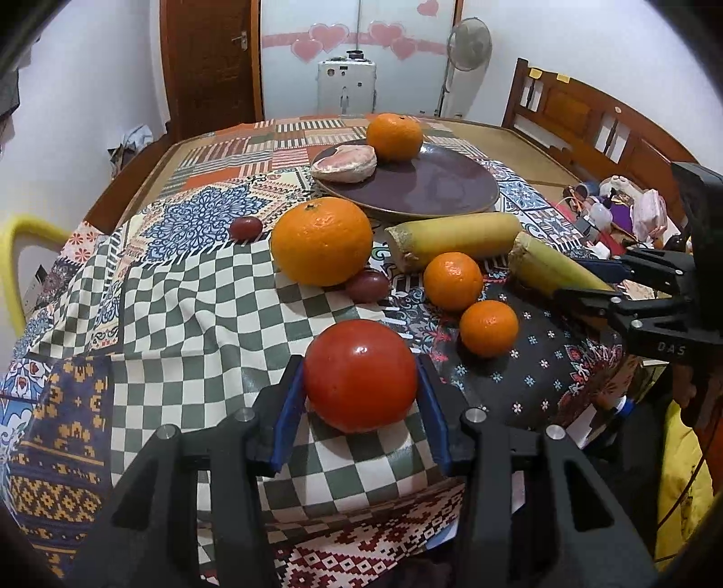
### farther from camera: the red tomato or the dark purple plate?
dark purple plate

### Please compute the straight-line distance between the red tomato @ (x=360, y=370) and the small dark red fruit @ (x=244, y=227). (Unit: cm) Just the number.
16.6

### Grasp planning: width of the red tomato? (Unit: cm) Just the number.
4.3

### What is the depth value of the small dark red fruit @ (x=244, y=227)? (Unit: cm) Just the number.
20.6

